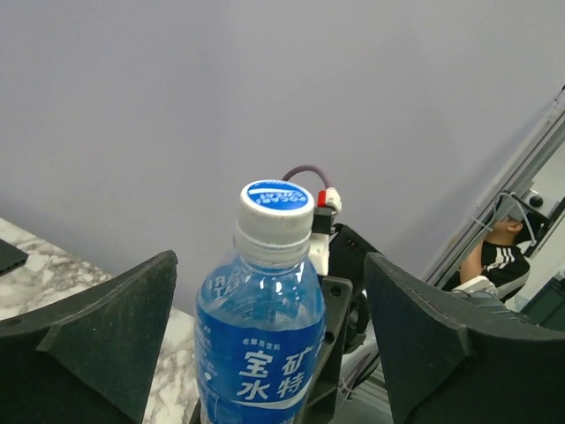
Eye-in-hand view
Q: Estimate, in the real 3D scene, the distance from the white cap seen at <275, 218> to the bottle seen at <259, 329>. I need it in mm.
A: 46 millimeters
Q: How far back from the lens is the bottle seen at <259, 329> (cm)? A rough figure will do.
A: 14 centimeters
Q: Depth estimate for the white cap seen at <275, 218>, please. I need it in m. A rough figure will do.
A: 0.13 meters
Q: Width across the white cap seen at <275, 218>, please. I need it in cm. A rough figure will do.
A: 3 centimeters
